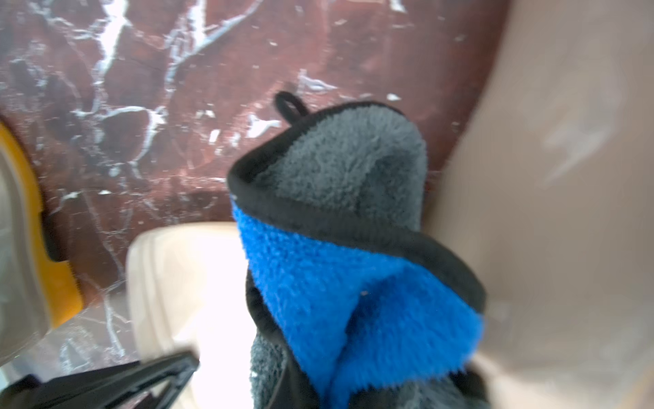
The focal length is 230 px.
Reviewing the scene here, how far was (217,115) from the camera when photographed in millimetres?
162

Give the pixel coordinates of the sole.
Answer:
(60, 292)

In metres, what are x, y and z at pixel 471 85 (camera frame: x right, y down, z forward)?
(0.074, -0.054, 0.114)

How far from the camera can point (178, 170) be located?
7.26 inches

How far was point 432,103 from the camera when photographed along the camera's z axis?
0.395 ft

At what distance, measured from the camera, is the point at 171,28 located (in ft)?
0.52

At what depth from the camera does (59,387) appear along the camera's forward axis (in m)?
0.14

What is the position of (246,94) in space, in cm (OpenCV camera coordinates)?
(-4.9, -6.6, 15.2)

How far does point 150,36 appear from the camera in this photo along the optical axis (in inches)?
6.48

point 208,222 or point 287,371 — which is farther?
point 208,222

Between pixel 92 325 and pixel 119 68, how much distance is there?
0.949 ft

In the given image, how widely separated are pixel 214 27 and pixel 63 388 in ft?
0.74

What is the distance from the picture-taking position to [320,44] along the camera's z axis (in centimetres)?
13.1

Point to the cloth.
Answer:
(336,170)

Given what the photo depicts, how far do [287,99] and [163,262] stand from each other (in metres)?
0.17

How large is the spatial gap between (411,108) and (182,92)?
15.8 centimetres

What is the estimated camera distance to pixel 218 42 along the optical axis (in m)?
0.15

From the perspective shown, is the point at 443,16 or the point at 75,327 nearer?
the point at 443,16

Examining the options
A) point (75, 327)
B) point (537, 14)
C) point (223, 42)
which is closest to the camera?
point (537, 14)
